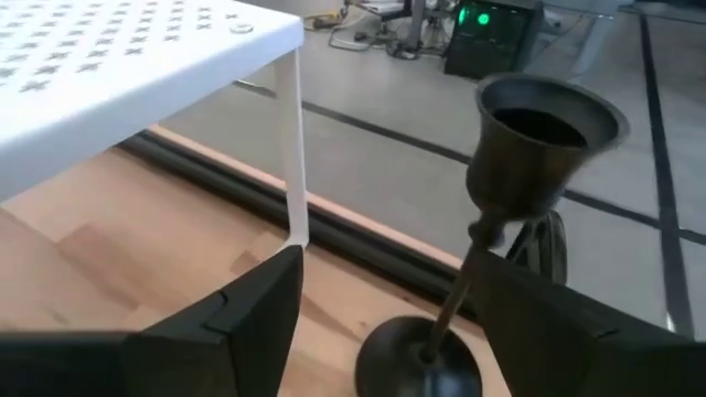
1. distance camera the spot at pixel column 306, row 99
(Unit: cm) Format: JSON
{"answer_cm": 204}
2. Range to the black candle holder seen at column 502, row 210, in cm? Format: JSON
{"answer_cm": 9}
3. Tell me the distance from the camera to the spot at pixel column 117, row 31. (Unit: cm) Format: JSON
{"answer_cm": 14}
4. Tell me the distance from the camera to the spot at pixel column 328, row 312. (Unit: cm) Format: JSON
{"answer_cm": 22}
